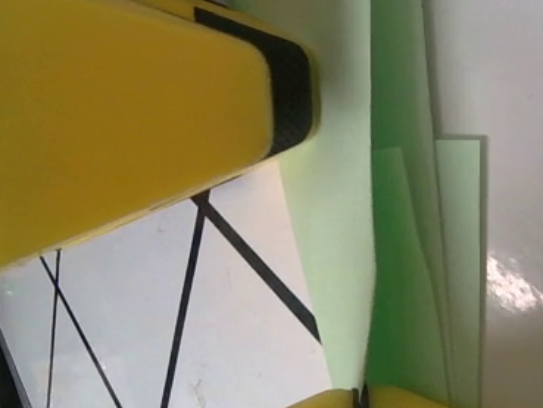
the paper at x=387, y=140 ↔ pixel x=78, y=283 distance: 179 millimetres
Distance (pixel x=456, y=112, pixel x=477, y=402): 43 millimetres
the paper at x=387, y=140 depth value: 88 millimetres
